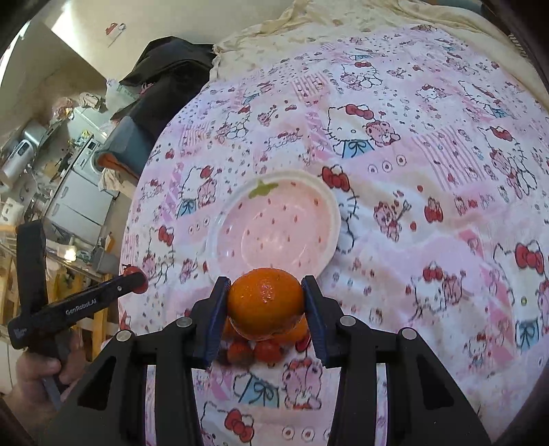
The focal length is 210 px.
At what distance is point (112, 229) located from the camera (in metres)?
1.912

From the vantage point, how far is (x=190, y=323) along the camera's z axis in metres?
0.073

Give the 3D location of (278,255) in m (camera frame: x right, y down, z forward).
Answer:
(0.016, 0.036, 0.283)

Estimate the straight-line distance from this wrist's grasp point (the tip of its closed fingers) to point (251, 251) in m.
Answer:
0.178

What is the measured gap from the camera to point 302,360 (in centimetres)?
19.4

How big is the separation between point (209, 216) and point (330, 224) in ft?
0.673

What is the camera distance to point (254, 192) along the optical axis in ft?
1.108

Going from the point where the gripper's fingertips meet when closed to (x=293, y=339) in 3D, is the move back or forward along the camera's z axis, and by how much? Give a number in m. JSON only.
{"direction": "forward", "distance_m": 0.073}

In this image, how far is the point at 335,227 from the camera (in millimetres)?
239

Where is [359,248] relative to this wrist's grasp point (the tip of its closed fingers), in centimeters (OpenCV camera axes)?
(10.4, -1.4, 9.0)

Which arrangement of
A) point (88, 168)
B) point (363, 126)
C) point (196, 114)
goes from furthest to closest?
point (88, 168)
point (196, 114)
point (363, 126)

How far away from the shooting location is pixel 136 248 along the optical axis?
16.08 inches

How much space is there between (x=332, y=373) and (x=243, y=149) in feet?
1.311

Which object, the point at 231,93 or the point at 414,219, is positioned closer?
the point at 414,219

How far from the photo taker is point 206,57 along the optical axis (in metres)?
0.940

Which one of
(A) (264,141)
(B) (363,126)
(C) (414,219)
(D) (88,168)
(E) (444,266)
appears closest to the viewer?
(E) (444,266)

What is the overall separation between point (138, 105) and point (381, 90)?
746 mm

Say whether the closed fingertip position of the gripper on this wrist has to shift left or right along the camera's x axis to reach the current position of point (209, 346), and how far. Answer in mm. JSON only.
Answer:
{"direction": "left", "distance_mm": 22}

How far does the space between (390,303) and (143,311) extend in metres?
0.385

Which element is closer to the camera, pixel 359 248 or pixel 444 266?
pixel 444 266

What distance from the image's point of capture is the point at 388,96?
0.285m

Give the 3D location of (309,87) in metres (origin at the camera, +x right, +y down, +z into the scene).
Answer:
(0.100, -0.323, 0.402)

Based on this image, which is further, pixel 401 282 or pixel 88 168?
pixel 88 168

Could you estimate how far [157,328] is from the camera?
0.302 m

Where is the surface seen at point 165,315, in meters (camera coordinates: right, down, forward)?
(-0.169, 0.147, 0.306)

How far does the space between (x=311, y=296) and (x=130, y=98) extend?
50.03 inches

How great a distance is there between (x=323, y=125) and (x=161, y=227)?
36.5cm
